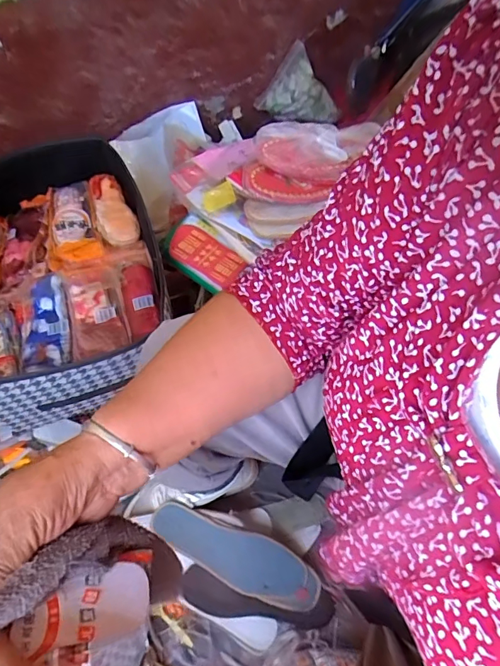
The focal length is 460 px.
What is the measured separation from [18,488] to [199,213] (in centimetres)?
54.5

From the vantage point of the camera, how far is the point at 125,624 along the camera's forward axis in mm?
300

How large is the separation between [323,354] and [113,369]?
1.173ft

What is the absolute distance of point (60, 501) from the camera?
0.941 feet

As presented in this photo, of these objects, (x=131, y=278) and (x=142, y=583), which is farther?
(x=131, y=278)

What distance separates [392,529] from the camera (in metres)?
0.268

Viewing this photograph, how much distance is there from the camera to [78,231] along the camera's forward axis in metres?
0.810

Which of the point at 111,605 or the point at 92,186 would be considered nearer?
the point at 111,605

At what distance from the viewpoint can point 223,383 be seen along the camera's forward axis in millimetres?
344

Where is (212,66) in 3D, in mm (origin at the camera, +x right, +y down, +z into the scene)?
(-97, -690, 1185)

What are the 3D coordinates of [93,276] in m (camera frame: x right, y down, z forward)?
(-0.249, -0.091, 0.730)

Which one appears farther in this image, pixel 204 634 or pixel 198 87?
pixel 198 87

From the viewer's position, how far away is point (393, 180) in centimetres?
25.2

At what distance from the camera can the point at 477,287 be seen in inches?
8.55

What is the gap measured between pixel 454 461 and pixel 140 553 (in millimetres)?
234

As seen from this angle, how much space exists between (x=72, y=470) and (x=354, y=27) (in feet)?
5.194

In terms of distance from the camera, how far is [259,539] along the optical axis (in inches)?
29.03

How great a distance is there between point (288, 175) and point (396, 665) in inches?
22.61

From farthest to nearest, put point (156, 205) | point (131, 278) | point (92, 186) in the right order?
point (156, 205)
point (92, 186)
point (131, 278)

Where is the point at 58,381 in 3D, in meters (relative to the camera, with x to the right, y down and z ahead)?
(-0.259, 0.066, 0.619)

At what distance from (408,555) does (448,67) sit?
0.261 meters

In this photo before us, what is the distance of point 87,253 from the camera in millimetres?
776

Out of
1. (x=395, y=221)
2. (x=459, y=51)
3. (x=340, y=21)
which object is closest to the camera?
(x=459, y=51)
